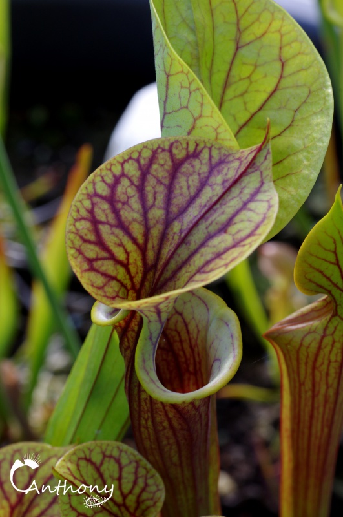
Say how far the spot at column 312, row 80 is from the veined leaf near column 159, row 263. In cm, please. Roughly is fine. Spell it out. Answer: Eight centimetres
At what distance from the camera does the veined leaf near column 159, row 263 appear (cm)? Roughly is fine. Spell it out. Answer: Twenty-nine centimetres
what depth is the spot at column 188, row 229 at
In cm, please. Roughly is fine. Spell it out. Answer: Twenty-eight centimetres
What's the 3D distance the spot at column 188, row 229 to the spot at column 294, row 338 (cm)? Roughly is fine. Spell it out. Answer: Six centimetres
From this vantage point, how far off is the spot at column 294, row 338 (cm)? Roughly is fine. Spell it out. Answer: Thirty-one centimetres
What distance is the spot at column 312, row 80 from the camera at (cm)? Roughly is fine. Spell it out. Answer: Twenty-nine centimetres
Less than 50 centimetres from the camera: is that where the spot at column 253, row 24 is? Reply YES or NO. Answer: YES
